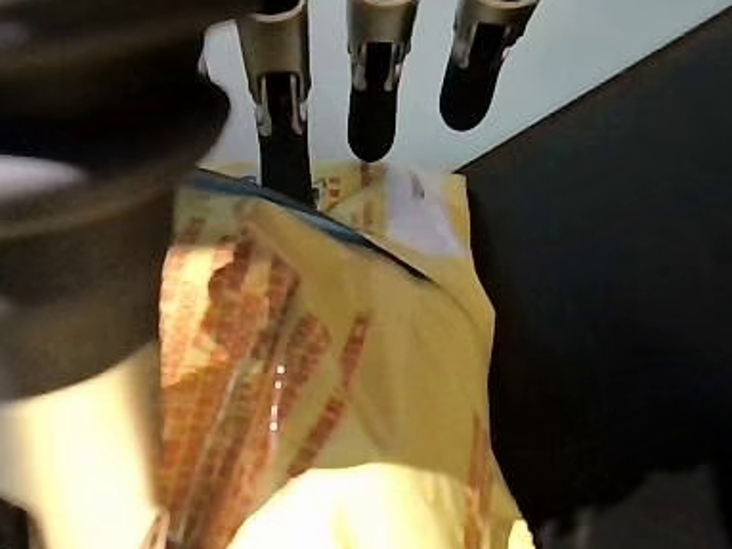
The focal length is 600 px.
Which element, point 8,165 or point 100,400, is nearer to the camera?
point 8,165

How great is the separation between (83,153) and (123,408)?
37 millimetres

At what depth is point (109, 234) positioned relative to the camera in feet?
0.198

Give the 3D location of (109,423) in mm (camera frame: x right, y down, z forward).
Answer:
(-33, 19, 75)

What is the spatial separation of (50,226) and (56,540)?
0.051m

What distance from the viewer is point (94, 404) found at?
0.072 metres

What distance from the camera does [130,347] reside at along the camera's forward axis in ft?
0.237

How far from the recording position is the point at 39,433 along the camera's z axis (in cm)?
7.0

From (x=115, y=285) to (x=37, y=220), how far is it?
0.045ft

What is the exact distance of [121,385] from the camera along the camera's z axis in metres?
0.074

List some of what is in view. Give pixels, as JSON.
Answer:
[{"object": "bag", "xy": [318, 368]}]

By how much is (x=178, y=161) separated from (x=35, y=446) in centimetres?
4.1

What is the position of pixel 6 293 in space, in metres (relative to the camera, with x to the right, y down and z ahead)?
(-0.037, 0.002, 0.058)

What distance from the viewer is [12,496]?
0.075 meters

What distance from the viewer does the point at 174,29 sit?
5.4 centimetres

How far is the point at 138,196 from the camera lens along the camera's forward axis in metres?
0.059
